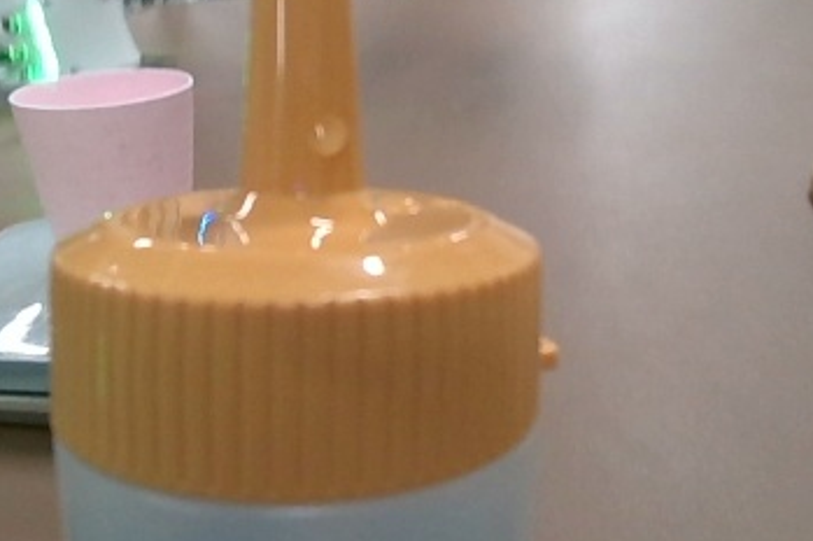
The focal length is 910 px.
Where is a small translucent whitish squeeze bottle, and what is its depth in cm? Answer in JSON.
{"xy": [297, 355], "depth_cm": 7.8}
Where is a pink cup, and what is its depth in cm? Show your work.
Pixel: (110, 134)
Edge pixels: (31, 165), (191, 116)
Size in the image = sqrt((191 - 31)**2 + (165 - 116)**2) = 167 px
Real size ~ 6.8 cm
Distance = focal length * real size / size in the image = 910 * 6.8 / 167 = 37.1 cm
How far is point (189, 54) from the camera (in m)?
1.081
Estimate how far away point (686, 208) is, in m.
0.538
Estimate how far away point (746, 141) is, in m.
0.651
